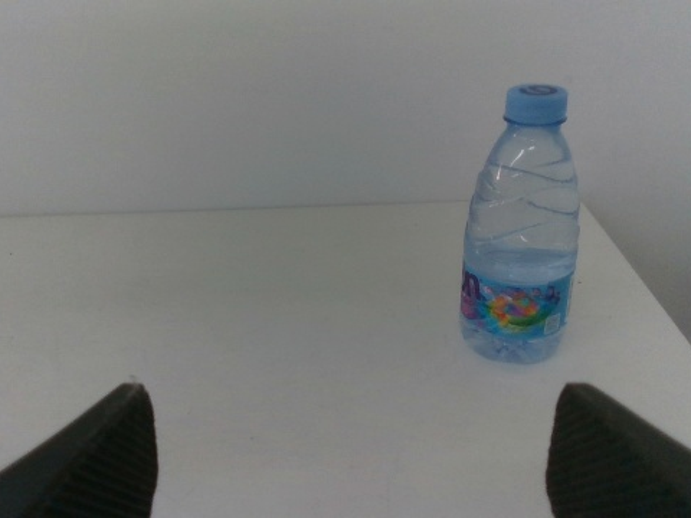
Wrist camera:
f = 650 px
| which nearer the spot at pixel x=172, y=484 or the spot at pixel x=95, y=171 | the spot at pixel x=172, y=484 |
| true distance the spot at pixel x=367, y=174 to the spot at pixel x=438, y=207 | 7.6 centimetres |
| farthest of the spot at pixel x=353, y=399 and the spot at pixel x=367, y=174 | the spot at pixel x=367, y=174 |
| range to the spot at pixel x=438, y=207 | 64.1 centimetres |
